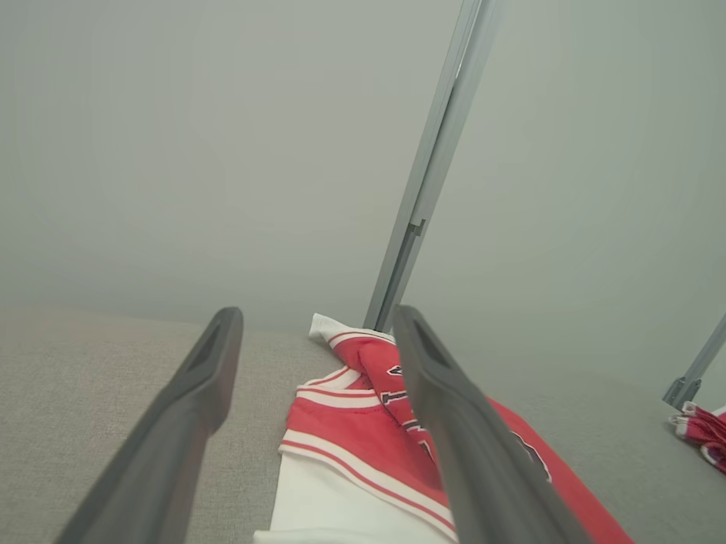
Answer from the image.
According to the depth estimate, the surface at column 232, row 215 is 64 centimetres from the camera.
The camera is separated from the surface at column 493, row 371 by 52 centimetres.
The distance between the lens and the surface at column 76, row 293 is 60 centimetres.
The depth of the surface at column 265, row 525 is 22 centimetres.
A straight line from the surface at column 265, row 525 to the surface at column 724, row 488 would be 47 centimetres long.
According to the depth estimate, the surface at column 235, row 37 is 54 centimetres from the camera.
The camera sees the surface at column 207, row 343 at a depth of 9 centimetres.
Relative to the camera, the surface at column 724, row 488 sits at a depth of 41 centimetres.
